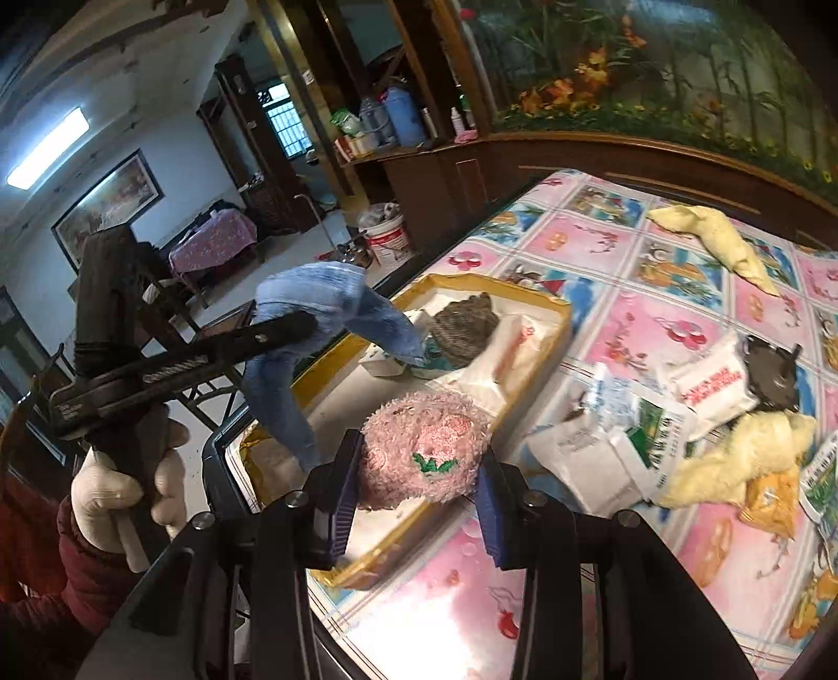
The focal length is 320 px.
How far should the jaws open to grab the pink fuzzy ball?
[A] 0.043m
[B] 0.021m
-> [A] 0.043m
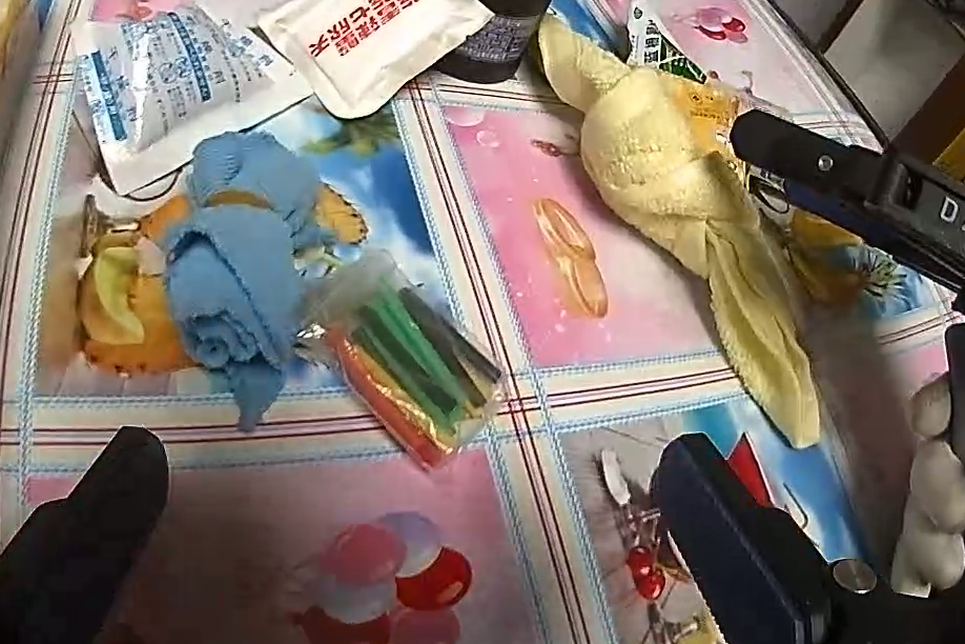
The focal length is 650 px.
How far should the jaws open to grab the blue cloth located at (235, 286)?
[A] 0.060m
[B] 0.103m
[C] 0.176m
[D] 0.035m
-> [D] 0.035m
